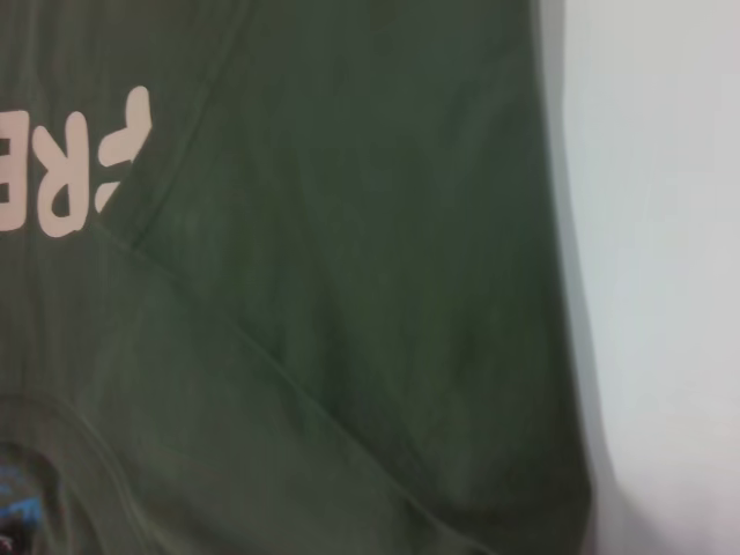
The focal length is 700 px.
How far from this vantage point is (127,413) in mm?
277

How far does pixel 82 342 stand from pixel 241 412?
85 millimetres

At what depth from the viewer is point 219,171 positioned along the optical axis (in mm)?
258

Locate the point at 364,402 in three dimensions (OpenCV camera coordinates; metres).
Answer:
(-0.004, 0.040, 0.227)

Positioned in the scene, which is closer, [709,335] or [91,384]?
[709,335]

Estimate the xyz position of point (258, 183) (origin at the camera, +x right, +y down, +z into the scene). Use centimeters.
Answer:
(-4.2, -3.4, 24.9)

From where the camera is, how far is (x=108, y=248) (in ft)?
0.933

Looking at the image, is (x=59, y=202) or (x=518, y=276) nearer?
(x=518, y=276)

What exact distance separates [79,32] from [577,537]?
0.270m

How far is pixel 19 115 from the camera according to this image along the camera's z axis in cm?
31.3

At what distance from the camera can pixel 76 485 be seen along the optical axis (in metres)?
0.290

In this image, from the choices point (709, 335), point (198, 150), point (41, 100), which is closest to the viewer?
point (709, 335)

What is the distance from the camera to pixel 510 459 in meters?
0.203

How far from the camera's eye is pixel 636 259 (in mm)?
189

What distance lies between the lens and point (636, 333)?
0.617 ft

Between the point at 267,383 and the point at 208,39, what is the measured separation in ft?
0.422

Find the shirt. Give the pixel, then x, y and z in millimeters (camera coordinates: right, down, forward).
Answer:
[347, 290], at (-10, 4, 231)
